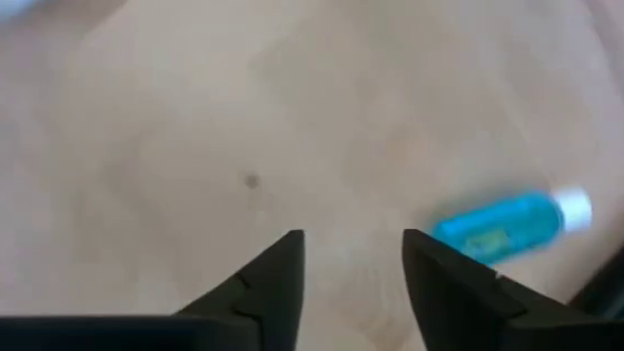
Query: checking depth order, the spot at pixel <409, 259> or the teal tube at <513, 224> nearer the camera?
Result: the spot at pixel <409, 259>
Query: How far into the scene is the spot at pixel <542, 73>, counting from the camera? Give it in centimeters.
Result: 21 centimeters
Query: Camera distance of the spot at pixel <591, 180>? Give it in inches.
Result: 9 inches
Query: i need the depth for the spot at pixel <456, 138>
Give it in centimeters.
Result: 20 centimeters
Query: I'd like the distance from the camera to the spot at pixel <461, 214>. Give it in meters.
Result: 0.20 meters
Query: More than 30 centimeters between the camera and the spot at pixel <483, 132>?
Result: no
